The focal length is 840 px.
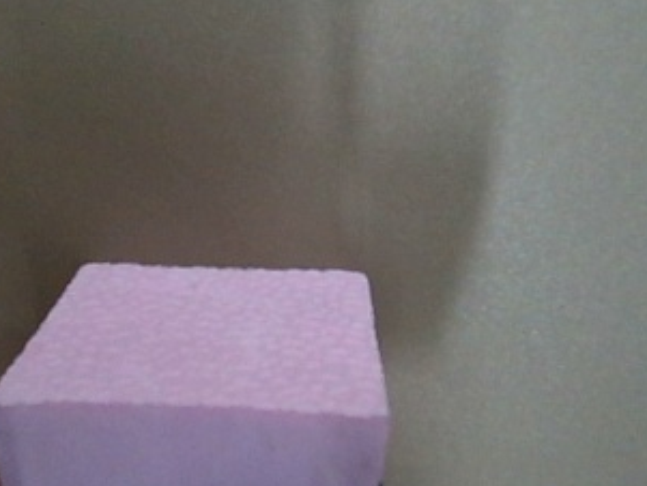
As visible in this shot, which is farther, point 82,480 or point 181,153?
point 181,153

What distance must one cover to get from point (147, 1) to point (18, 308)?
0.071 metres

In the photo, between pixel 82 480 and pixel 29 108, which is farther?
pixel 29 108

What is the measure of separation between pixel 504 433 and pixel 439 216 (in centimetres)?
5.2

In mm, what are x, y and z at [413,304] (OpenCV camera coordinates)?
(18, 13, 175)

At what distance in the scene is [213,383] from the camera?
0.398 ft

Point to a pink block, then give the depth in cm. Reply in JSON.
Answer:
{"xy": [194, 439], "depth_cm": 11.7}

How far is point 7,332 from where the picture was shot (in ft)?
0.579

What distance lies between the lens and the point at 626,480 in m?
0.189

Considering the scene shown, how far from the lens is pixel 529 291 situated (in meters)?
0.175

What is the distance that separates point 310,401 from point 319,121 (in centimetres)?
6.4

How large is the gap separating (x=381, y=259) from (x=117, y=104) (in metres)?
0.062

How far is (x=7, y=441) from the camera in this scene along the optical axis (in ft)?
0.384

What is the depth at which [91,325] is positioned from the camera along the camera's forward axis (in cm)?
13.7

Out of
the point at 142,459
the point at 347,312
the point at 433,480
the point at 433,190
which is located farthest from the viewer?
the point at 433,480

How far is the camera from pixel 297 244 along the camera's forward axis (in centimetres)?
17.1

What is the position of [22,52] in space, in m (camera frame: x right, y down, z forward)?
(-0.059, -0.037, 0.158)

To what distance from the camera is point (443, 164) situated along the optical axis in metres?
0.166
